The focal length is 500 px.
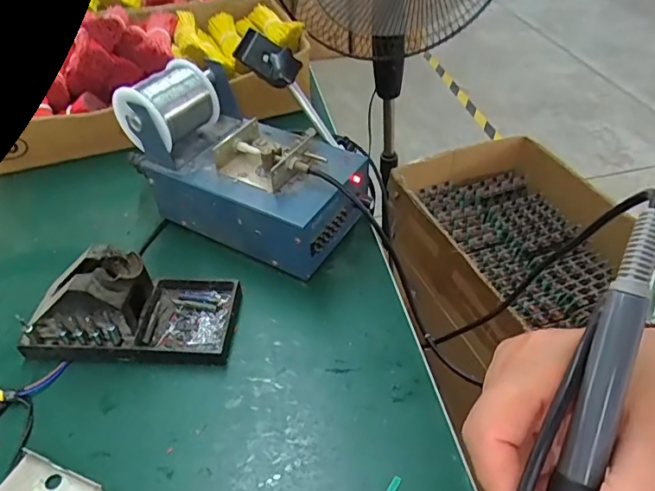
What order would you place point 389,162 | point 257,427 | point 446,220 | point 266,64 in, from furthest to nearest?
point 389,162, point 446,220, point 266,64, point 257,427

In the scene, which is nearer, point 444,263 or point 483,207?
point 444,263

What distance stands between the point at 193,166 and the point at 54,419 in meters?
0.238

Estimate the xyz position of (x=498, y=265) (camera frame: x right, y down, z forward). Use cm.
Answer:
(26.7, 3.2, 77.5)

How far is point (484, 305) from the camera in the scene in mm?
689

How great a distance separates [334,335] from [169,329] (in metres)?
0.136

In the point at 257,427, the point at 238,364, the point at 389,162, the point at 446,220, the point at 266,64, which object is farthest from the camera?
the point at 389,162

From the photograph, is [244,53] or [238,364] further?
[244,53]

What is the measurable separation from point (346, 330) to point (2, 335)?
0.960 feet

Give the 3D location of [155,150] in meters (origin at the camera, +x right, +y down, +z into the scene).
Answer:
(-0.160, -0.088, 0.459)

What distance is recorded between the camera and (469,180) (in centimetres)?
101.6

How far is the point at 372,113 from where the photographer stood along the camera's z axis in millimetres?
1220

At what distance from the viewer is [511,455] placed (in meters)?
0.172

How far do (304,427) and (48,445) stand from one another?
179 millimetres

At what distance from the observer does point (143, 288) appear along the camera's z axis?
41.4cm

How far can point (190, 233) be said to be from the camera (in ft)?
1.646

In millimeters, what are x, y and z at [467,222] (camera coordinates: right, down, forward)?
(246, -40, 867)

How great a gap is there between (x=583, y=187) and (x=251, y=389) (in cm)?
82.8

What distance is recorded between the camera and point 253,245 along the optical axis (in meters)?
0.455

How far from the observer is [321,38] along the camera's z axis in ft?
3.046

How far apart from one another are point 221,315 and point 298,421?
112 millimetres

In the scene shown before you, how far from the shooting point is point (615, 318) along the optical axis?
0.164 m

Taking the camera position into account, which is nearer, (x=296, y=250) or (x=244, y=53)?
(x=296, y=250)
